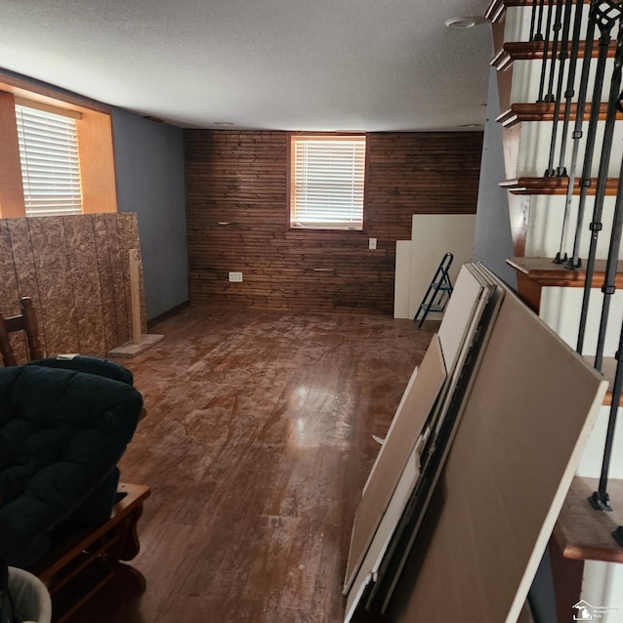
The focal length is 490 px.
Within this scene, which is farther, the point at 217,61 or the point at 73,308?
the point at 73,308

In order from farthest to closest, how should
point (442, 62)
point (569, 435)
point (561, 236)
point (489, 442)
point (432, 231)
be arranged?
point (432, 231)
point (442, 62)
point (561, 236)
point (489, 442)
point (569, 435)

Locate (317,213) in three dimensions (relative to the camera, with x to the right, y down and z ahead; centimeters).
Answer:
(8, -127, 636)

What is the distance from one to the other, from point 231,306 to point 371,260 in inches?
77.9

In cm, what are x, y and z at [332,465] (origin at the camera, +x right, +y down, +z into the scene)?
(12, 87, 277)

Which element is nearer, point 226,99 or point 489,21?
point 489,21

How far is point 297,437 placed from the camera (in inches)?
122

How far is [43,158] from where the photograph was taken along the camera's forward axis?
4035 mm

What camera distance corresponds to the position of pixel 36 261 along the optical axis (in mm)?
3539

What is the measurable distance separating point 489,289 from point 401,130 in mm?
4857

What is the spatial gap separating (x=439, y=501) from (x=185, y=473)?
167 centimetres

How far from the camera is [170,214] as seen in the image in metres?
6.05

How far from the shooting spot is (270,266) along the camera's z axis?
649 centimetres

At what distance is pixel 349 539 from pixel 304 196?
486 centimetres

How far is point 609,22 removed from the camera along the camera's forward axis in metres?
1.17

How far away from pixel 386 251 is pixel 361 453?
3.77 metres

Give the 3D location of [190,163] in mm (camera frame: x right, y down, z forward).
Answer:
(-1560, -1913, 6363)

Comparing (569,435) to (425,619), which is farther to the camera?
(425,619)

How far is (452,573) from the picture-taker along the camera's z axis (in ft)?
3.67

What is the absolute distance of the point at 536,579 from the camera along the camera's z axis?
125cm

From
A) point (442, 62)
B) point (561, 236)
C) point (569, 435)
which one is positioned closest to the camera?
point (569, 435)

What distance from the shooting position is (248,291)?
260 inches

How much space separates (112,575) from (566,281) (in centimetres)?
189
